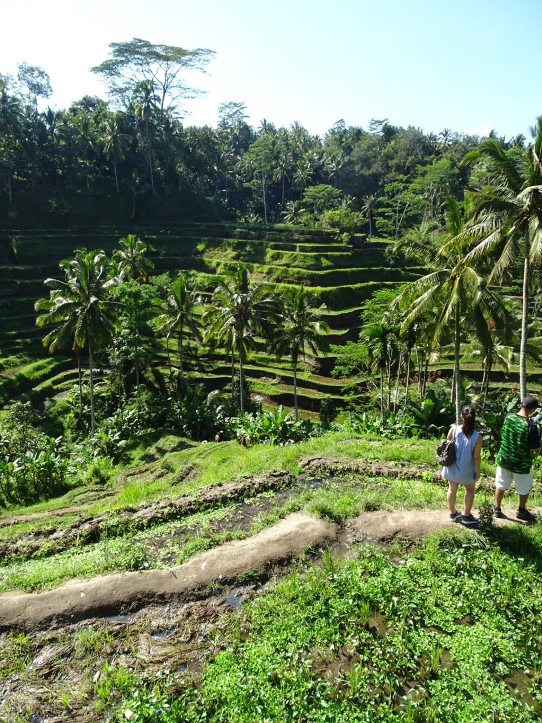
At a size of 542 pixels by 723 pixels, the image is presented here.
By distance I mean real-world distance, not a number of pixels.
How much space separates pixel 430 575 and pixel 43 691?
434 centimetres

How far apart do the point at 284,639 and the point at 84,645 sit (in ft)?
7.28

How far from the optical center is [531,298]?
1443 inches

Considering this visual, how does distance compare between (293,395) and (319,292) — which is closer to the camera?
(293,395)

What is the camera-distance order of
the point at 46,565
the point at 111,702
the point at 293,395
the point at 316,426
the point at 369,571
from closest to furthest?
1. the point at 111,702
2. the point at 369,571
3. the point at 46,565
4. the point at 316,426
5. the point at 293,395

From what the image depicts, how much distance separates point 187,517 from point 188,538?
3.59 ft

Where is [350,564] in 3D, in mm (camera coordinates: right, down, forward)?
(1003, 2544, 6180)

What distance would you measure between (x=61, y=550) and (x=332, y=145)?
7910 centimetres

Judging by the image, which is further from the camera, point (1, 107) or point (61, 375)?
point (1, 107)

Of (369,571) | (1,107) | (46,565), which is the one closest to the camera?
(369,571)

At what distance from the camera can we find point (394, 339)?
21984 mm

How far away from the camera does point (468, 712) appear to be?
421 centimetres

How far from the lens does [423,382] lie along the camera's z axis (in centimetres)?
2736

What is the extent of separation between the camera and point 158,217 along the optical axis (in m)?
57.4

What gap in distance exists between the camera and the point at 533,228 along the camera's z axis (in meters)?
12.8

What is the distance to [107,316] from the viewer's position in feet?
79.2

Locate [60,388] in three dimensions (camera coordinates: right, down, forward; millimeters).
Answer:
(-12833, 1654, 30047)

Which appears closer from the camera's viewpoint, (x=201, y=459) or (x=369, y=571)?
(x=369, y=571)

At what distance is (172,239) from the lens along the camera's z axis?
1982 inches

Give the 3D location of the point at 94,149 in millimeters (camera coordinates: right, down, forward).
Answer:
(-20715, -24924, 57812)

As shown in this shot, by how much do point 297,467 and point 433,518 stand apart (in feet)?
12.1

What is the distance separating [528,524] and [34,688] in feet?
20.5

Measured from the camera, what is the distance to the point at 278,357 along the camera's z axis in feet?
101
